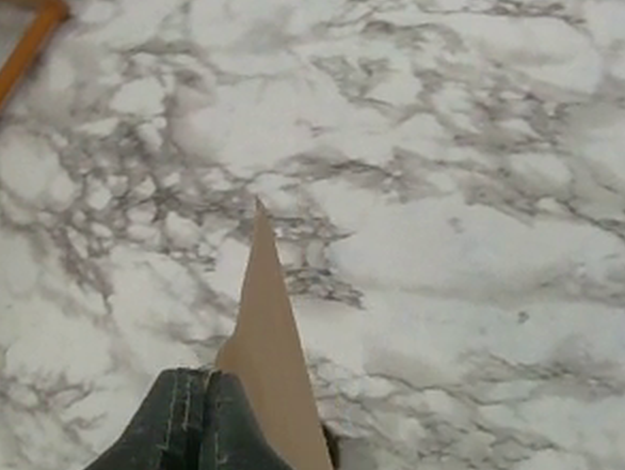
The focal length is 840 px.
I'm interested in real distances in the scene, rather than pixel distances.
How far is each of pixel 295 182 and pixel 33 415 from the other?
26.9 centimetres

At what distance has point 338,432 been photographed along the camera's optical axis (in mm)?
539

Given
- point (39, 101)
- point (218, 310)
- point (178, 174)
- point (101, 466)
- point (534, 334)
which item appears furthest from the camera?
point (39, 101)

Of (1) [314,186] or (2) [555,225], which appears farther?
(1) [314,186]

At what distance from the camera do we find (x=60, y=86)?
2.523 feet

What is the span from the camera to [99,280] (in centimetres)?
65.7

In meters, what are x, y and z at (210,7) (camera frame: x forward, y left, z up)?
(0.745, 0.092, 0.200)

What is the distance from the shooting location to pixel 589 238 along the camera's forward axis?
54.1cm

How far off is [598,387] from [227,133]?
13.41 inches

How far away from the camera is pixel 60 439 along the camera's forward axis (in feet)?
1.99

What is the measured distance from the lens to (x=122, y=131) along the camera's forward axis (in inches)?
28.25

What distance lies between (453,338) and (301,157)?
0.19m

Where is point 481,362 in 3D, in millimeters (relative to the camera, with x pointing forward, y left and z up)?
(529, -104, -80)

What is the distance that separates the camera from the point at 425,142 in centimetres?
61.2

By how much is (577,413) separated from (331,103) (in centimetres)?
29.3

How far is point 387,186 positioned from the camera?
0.61m

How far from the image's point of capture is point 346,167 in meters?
0.62

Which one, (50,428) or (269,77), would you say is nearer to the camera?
(50,428)

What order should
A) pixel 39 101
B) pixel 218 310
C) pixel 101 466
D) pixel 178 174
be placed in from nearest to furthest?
1. pixel 101 466
2. pixel 218 310
3. pixel 178 174
4. pixel 39 101

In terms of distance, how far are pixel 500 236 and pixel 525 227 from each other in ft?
0.06

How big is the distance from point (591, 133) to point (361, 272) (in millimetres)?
176

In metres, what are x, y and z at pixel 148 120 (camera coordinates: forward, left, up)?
(0.713, 0.141, 0.097)

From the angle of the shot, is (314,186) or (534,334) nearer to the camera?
(534,334)
